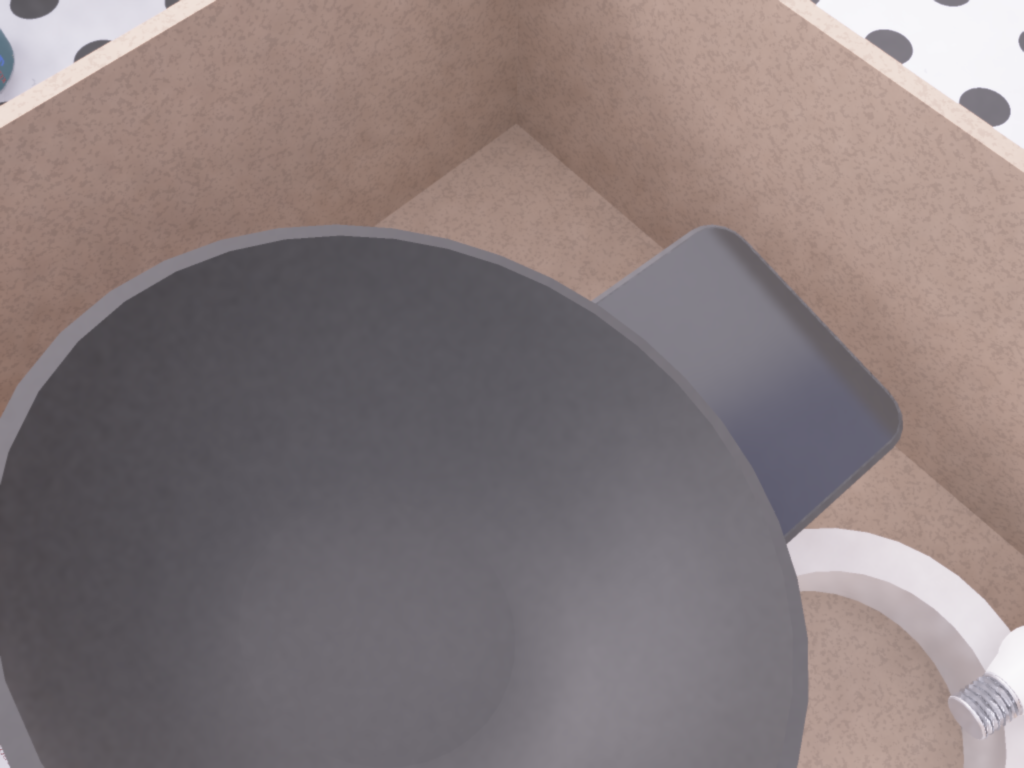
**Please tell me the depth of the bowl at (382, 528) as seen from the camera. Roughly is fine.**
189 mm

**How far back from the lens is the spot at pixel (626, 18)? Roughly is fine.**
262 mm

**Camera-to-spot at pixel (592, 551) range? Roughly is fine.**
194 mm

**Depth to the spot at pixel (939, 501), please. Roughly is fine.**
287 mm

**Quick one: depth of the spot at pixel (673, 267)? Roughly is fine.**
232 mm

